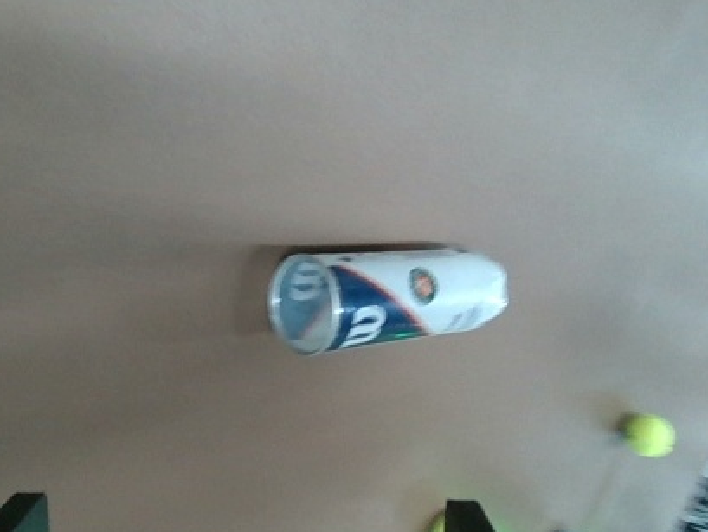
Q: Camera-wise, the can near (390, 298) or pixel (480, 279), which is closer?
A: The can near (390, 298)
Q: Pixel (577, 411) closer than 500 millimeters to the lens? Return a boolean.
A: False
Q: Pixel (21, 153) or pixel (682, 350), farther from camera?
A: Pixel (682, 350)
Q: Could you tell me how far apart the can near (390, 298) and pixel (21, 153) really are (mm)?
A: 276 millimeters
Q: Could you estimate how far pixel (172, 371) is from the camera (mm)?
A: 484 millimeters
